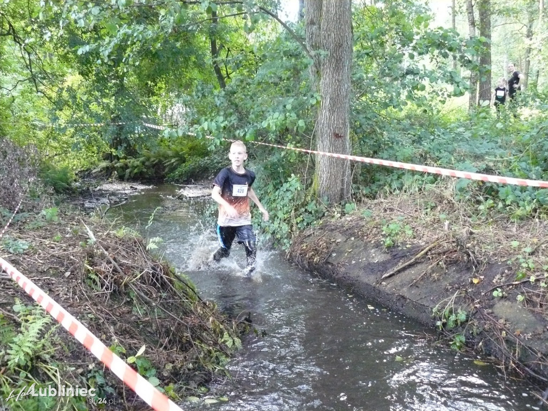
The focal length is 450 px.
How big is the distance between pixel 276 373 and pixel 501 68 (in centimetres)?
3886

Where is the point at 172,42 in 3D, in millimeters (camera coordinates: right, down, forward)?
(-2508, -4010, 11188)

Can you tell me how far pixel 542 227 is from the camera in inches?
219

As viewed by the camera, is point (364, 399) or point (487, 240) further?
point (487, 240)

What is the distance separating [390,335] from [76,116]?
977 cm

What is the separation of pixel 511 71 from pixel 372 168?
25.6 feet

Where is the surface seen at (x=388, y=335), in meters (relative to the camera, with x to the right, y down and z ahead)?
(1.26, 1.43, 5.00)

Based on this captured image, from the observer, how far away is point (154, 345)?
154 inches

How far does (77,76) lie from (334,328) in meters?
11.4

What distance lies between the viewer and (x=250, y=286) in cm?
666

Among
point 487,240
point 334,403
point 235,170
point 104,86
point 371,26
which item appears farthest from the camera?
point 104,86

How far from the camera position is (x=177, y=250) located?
8.42 meters

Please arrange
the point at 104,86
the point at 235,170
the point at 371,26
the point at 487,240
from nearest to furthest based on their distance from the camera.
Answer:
the point at 487,240 < the point at 235,170 < the point at 371,26 < the point at 104,86

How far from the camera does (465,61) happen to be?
8.12 metres

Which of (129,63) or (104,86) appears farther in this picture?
(104,86)

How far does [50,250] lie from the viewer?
181 inches

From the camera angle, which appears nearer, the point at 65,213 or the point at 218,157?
the point at 65,213

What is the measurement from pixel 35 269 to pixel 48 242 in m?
0.73

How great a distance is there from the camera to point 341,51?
25.0ft

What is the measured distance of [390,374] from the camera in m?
4.18

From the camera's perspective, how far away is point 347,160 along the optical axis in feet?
26.8

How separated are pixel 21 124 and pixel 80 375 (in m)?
9.30

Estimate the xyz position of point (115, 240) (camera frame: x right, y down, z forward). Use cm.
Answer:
(-171, 37, 490)
